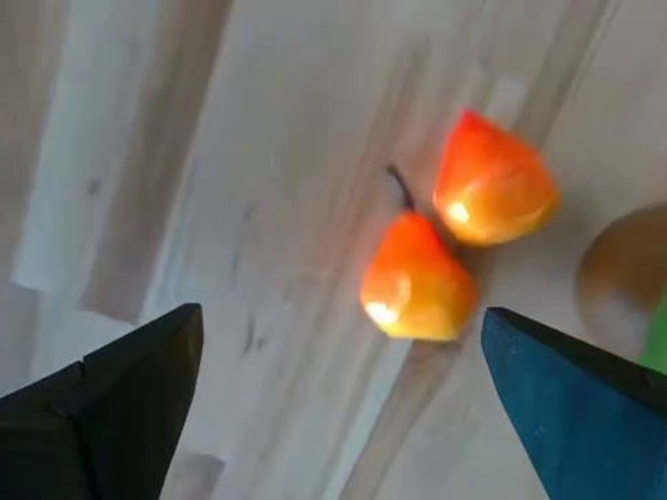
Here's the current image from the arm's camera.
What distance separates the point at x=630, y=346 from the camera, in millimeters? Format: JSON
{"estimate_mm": 115}

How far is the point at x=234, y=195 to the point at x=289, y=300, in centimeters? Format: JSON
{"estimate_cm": 3.8}

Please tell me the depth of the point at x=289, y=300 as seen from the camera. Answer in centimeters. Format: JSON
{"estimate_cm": 14.5}

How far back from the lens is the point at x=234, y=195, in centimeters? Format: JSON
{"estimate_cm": 13.6}

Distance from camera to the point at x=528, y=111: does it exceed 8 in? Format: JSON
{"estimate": false}

